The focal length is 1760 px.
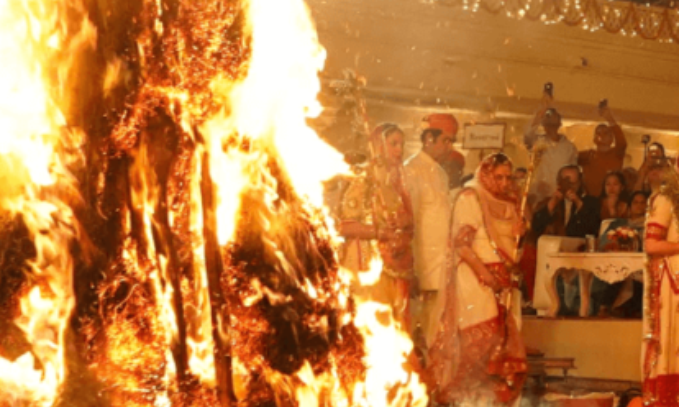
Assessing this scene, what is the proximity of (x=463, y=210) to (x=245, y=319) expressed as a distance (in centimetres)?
562

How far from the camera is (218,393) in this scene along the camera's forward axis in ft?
21.3

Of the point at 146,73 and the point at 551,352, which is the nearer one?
the point at 146,73

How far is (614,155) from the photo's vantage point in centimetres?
1822

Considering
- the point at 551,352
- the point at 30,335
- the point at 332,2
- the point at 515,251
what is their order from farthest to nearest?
1. the point at 332,2
2. the point at 551,352
3. the point at 515,251
4. the point at 30,335

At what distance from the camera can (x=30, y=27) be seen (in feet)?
21.9

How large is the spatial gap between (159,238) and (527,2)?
1866cm

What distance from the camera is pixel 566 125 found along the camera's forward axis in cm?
2656

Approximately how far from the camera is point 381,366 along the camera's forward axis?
7184 mm

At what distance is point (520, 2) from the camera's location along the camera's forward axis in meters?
24.7

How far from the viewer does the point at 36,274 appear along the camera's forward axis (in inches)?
259

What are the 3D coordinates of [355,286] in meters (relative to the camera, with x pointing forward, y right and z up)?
(12.44, 0.11, -0.58)

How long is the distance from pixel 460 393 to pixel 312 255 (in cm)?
552

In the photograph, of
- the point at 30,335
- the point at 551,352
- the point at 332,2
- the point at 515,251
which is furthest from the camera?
the point at 332,2

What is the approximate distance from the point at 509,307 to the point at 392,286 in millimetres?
848

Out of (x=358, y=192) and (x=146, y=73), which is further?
(x=358, y=192)

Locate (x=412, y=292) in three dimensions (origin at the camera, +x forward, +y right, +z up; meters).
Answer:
(12.73, 0.53, -0.64)

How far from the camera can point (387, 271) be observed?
12499 millimetres

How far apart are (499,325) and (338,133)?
1811mm

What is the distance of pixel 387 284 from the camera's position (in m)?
12.5

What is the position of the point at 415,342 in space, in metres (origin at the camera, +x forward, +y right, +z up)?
(12.78, 0.55, -1.00)

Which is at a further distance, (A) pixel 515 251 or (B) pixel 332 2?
(B) pixel 332 2

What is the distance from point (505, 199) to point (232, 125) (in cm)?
564
